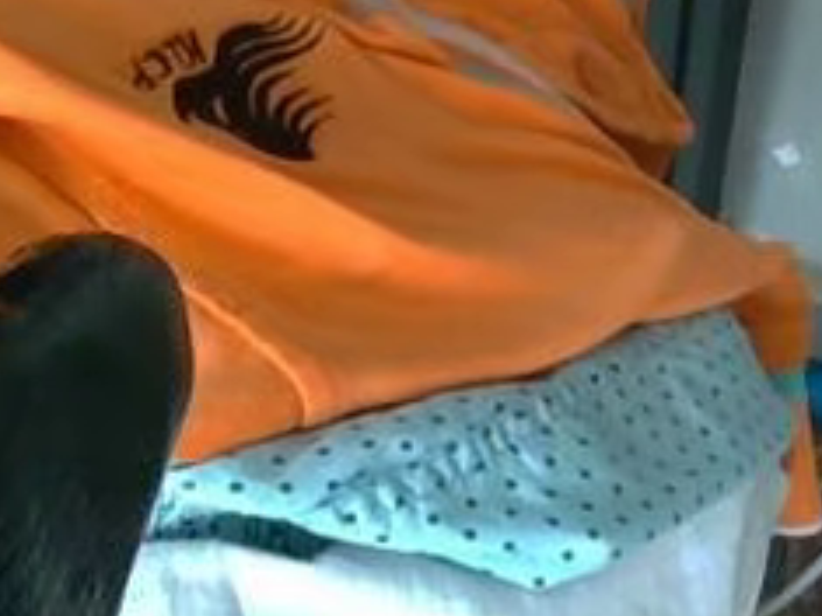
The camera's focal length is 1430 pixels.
Input: Am I right that the dotted pale-blue cloth is wider than 15 mm?
Output: Yes
